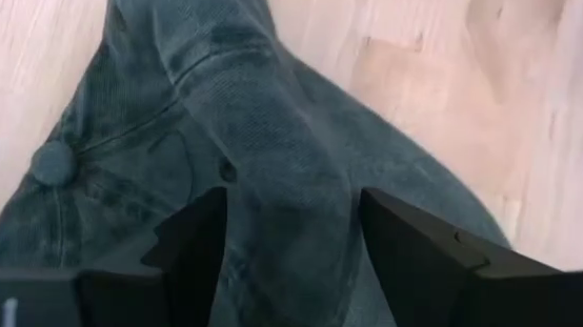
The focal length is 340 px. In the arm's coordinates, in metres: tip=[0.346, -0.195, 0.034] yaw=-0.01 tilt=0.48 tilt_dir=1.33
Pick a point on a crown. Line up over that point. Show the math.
Crown: pixel (283, 164)
Going straight down, the gripper lands at: (296, 204)
Offset right in the picture: about -0.006 m
Offset up in the picture: about 0.012 m
Picture right, in the arm's axes = (cos(yaw), sin(yaw)) = (cos(-0.01), sin(-0.01)) = (1.000, -0.010)
Picture up, in the arm's axes = (-sin(yaw), cos(yaw)) = (0.010, 1.000)
Move = offset right * picture right + offset up * picture up = -0.006 * (1.000, -0.010) + 0.012 * (0.010, 1.000) = (-0.006, 0.012) m
Target = tip + move = (0.346, -0.195) + (-0.006, 0.012) = (0.340, -0.183) m
Distance to move = sqrt((-0.006)^2 + 0.012^2) = 0.013 m
Lined up before the move (within 0.02 m)? 0.013 < 0.02, so yes
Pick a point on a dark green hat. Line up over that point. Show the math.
Dark green hat: pixel (242, 90)
Going straight down, the gripper lands at: (296, 204)
Offset right in the picture: about -0.018 m
Offset up in the picture: about 0.032 m
Picture right, in the arm's axes = (cos(yaw), sin(yaw)) = (cos(-0.01), sin(-0.01)) = (1.000, -0.010)
Picture up, in the arm's axes = (-sin(yaw), cos(yaw)) = (0.010, 1.000)
Move = offset right * picture right + offset up * picture up = -0.018 * (1.000, -0.010) + 0.032 * (0.010, 1.000) = (-0.018, 0.032) m
Target = tip + move = (0.346, -0.195) + (-0.018, 0.032) = (0.328, -0.163) m
Distance to move = sqrt((-0.018)^2 + 0.032^2) = 0.037 m
Lined up before the move (within 0.02 m)? 0.037 >= 0.02, so no
